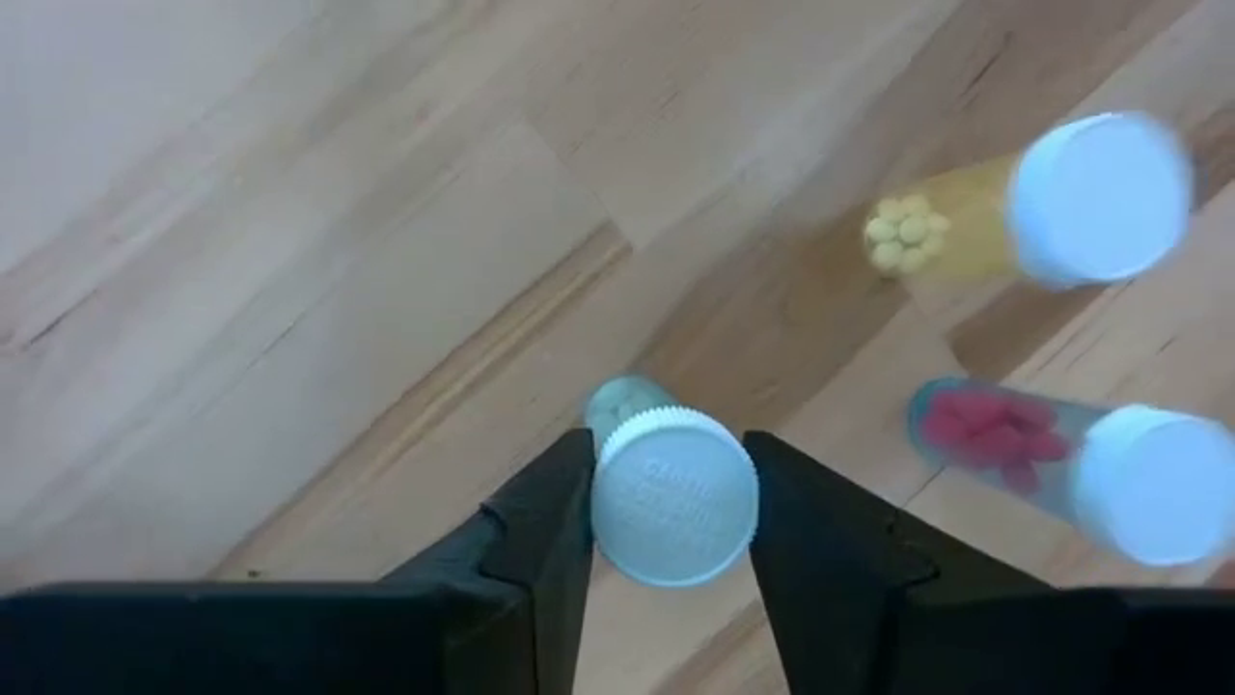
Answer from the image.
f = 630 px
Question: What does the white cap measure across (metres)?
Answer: 0.023 m.

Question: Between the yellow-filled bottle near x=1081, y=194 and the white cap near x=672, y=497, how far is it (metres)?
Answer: 0.078 m.

